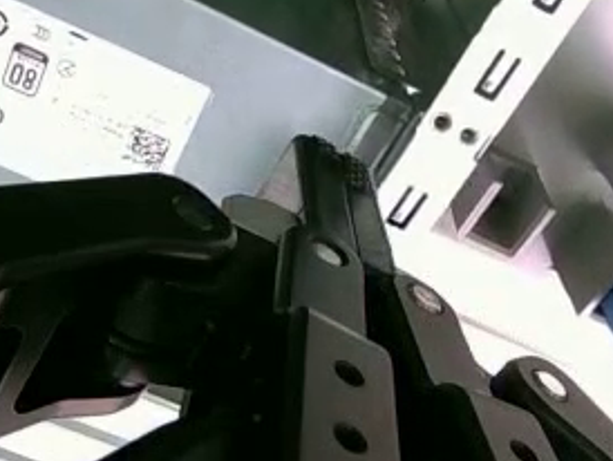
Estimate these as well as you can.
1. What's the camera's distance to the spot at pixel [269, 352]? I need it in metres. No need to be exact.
0.10 m
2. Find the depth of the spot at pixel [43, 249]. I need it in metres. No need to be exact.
0.09 m
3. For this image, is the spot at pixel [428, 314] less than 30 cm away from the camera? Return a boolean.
true
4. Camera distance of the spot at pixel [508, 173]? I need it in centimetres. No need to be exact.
38 cm
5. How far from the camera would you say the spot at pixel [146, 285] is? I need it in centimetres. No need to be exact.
11 cm
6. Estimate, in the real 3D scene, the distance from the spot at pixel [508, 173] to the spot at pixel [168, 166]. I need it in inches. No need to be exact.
8 in
